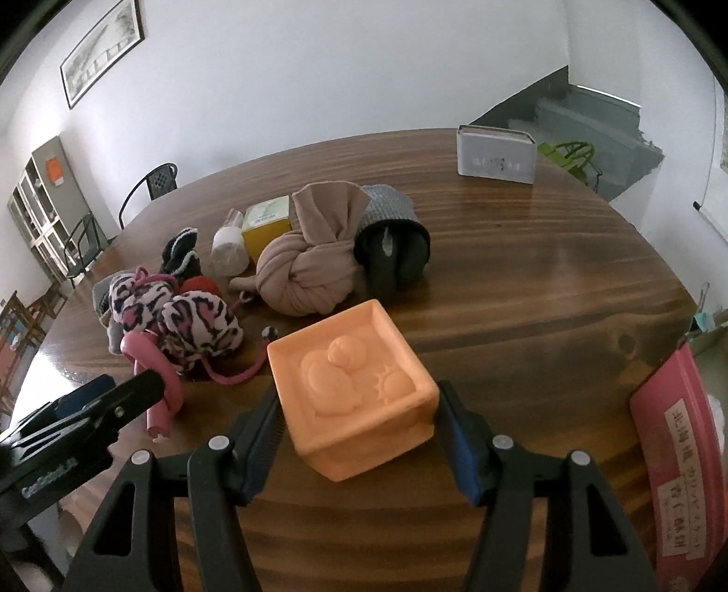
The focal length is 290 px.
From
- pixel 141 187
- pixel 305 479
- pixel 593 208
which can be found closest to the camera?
pixel 305 479

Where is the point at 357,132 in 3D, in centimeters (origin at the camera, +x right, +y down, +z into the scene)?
(-4.0, -103.1, 159.0)

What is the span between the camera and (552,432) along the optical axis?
0.370 ft

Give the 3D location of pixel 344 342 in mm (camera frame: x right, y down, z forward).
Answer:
(-7, 18, 111)

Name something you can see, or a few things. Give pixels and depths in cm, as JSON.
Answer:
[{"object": "yellow box", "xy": [268, 224], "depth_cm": 22.4}, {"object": "knotted beige cloth", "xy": [310, 271], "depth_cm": 17.5}, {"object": "dark rolled sock", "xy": [394, 247], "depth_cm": 18.1}, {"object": "white roll", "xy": [229, 252], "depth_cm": 23.4}, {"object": "grey box", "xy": [496, 154], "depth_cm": 30.4}, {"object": "raised duck", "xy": [328, 384], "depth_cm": 9.9}]

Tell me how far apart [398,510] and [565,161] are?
119.8 cm

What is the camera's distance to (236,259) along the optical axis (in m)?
0.238

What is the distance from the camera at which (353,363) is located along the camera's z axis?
106mm

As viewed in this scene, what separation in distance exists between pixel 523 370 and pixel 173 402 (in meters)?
0.214

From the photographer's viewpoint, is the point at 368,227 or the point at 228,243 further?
the point at 228,243

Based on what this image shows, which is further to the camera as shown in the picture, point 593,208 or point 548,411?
point 593,208

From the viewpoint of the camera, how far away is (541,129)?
1.265m

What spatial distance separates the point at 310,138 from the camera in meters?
1.625

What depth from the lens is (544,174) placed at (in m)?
0.340

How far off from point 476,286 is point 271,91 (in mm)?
1862

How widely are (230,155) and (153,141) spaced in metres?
0.745

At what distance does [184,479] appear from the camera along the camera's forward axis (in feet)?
0.185

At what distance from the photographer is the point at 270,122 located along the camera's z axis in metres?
1.535
